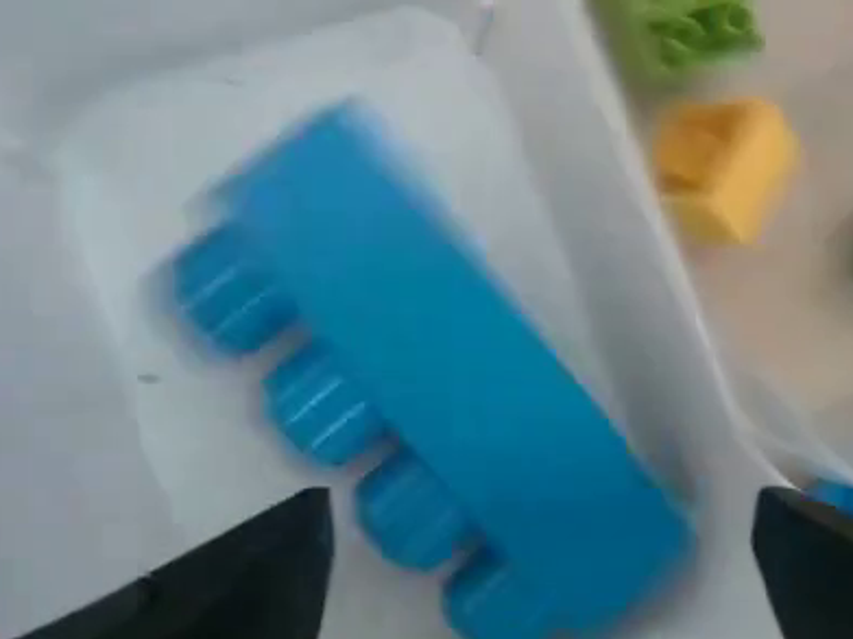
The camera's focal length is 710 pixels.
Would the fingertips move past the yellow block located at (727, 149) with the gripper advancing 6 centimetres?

Nope

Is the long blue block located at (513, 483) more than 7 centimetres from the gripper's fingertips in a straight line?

Nope

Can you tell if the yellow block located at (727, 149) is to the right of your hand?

Yep

